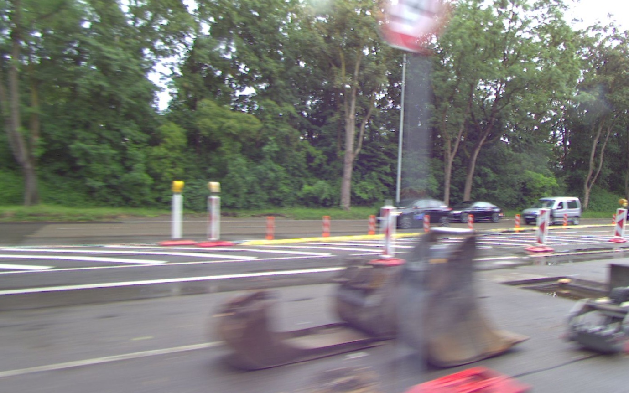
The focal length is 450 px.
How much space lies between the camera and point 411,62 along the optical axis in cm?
270

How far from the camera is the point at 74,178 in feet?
72.0

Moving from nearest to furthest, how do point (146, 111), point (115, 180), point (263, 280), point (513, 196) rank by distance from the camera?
point (263, 280) → point (115, 180) → point (146, 111) → point (513, 196)

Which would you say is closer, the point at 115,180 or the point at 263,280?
the point at 263,280

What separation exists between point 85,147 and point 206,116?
5.54 metres

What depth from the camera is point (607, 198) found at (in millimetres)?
42227

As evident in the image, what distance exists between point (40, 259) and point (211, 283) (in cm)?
397

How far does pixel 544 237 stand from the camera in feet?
50.2

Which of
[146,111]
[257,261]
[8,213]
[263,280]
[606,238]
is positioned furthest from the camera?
[146,111]

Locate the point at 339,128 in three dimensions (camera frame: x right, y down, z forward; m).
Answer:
(1.85, -4.71, 32.27)

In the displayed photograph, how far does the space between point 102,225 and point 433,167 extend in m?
22.5

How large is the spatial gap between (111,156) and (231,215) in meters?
6.29

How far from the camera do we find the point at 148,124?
958 inches

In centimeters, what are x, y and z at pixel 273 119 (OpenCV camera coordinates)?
(-236, -435, 2677)

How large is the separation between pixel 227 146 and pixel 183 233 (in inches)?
390

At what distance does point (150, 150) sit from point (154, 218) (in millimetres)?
3548

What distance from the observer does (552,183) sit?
3763cm

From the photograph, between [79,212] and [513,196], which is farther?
[513,196]

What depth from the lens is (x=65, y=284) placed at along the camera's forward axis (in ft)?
23.5

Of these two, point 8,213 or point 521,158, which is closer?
point 8,213

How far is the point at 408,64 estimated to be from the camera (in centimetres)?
270

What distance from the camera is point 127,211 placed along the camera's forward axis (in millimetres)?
21738

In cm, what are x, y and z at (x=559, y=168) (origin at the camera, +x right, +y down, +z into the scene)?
(2478, -272, 4324)
